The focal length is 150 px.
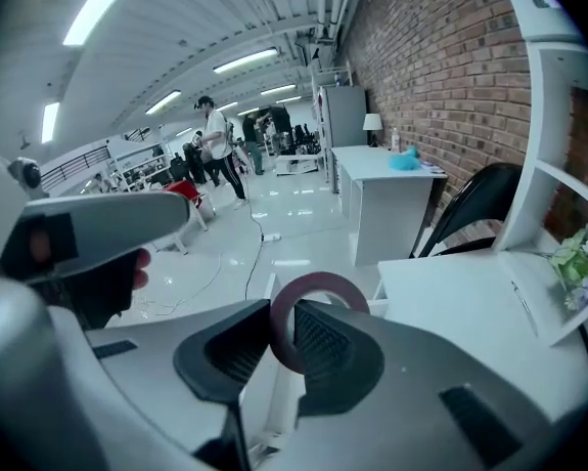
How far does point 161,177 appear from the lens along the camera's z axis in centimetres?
335.9

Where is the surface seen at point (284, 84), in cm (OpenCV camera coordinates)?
(-20.0, -440.2, 335.8)

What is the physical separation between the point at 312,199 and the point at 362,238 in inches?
54.43

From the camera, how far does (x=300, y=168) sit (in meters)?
3.49

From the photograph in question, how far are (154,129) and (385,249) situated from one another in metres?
6.03

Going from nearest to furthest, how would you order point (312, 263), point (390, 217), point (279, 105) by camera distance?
1. point (390, 217)
2. point (312, 263)
3. point (279, 105)

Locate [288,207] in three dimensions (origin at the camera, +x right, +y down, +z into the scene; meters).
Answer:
(-0.072, -0.404, 2.184)

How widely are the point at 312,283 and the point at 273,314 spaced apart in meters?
0.03

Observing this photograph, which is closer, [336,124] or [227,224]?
[336,124]

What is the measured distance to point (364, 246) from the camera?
1.07 metres

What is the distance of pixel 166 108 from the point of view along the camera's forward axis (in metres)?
2.58

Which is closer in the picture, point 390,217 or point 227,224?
point 390,217

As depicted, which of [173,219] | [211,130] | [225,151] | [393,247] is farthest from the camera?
[225,151]

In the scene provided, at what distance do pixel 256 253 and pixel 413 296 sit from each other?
140.9 cm

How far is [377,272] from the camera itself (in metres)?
1.12

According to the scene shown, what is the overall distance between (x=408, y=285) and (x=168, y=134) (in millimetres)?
6204

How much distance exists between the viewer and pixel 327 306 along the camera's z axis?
9.5 centimetres

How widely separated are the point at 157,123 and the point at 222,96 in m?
2.12

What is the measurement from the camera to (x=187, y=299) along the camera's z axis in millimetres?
1153

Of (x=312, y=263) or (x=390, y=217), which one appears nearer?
(x=390, y=217)

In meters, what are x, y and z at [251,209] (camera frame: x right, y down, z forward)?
(-0.671, -0.407, 2.332)

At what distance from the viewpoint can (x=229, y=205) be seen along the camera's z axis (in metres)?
2.62

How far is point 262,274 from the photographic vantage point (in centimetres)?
129.3
